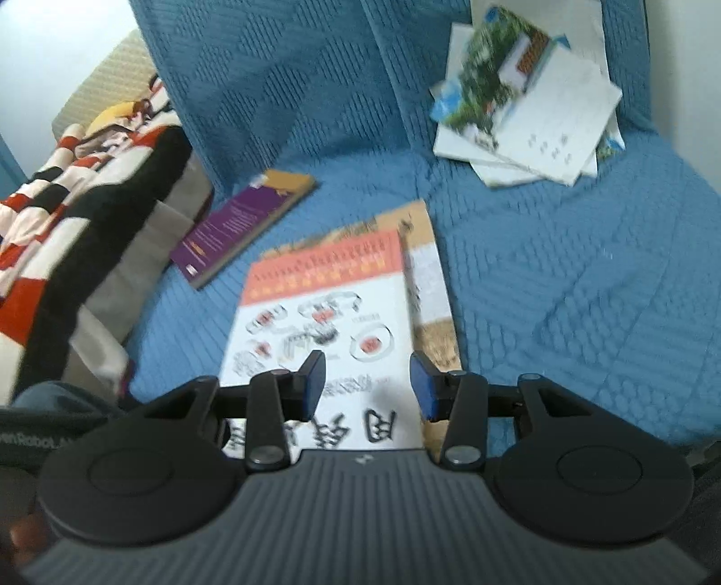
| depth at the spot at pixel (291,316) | 24.3 cm |
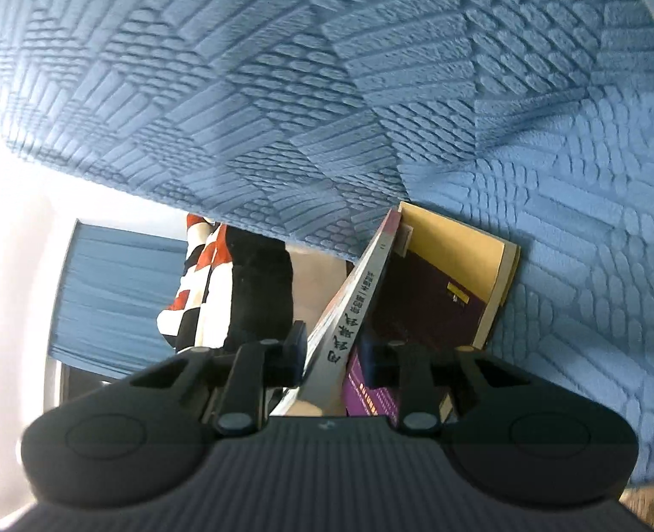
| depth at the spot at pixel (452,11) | 8.7 cm |
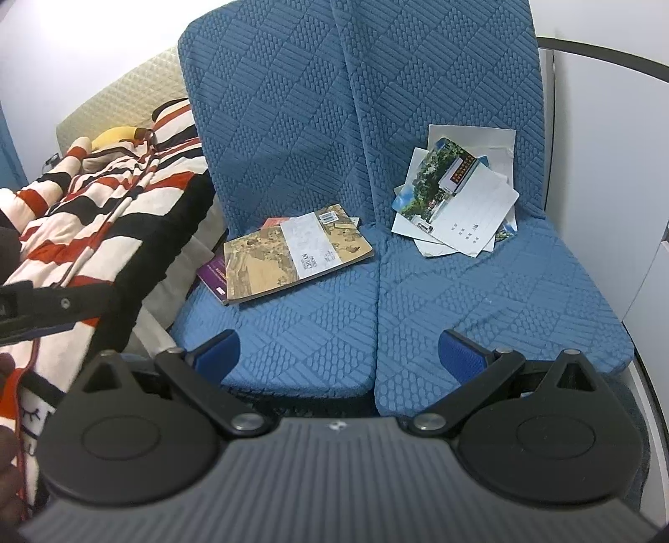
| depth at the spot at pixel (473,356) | 9.9 cm |
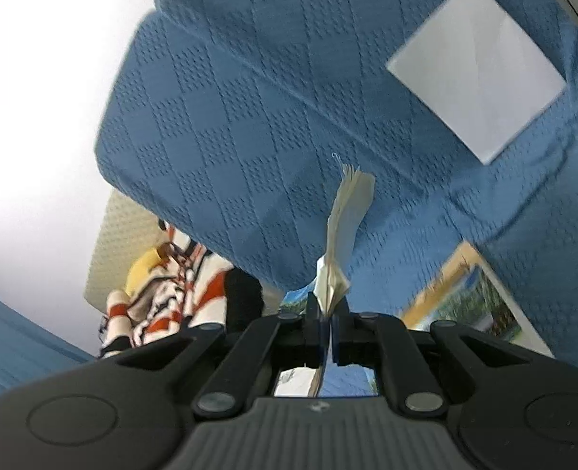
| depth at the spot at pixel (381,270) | 52.2 cm |
